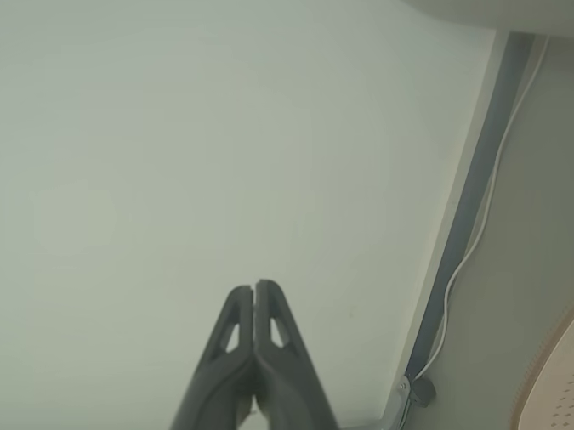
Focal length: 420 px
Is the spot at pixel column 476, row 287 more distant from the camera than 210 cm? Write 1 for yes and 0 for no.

0

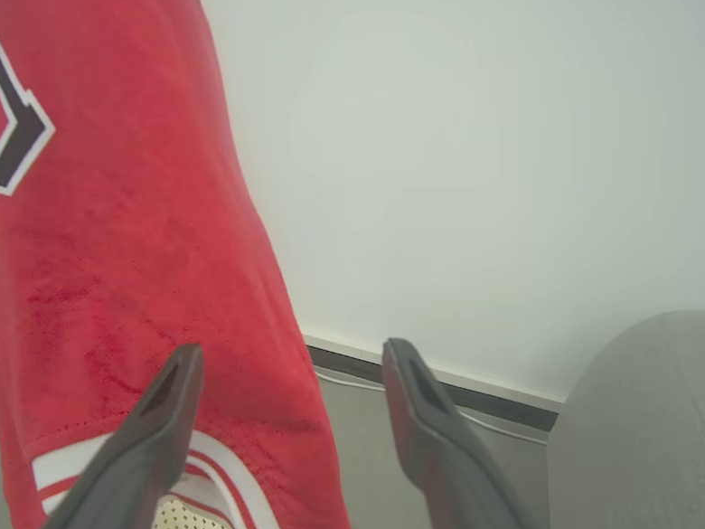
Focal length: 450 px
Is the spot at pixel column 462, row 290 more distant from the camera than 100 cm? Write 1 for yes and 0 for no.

0

